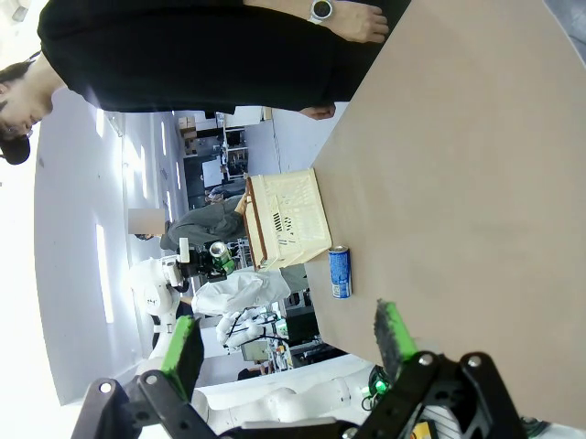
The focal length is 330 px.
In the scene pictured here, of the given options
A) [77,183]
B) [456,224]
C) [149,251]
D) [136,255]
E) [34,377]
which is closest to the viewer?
[456,224]

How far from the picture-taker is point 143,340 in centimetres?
392.3

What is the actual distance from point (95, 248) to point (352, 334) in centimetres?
314.2

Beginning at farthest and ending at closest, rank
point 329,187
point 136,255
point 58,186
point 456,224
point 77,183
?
point 136,255
point 77,183
point 58,186
point 329,187
point 456,224

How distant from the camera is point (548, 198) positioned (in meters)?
0.258

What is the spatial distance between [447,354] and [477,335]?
0.095m

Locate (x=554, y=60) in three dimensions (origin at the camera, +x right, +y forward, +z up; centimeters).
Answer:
(24.7, 20.9, 15.5)

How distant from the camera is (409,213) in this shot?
1.745ft

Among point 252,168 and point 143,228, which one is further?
point 252,168

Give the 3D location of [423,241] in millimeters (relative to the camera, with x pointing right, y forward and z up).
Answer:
(213, 507, -26)

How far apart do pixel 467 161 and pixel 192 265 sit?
0.800 m

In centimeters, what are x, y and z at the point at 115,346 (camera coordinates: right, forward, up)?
(-190.9, 303.2, -130.3)

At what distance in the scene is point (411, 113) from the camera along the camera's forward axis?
1.541ft

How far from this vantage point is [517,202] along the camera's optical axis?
0.303 meters

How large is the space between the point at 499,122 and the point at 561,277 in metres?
0.182

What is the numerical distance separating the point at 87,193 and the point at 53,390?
210.5 centimetres

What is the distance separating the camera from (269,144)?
4256mm

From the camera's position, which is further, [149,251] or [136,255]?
[149,251]

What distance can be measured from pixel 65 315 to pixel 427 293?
2.703 metres

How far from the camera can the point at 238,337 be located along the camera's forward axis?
320.0cm

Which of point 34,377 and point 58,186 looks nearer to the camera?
point 34,377

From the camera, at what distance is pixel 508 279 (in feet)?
1.083

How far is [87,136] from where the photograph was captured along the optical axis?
10.247ft
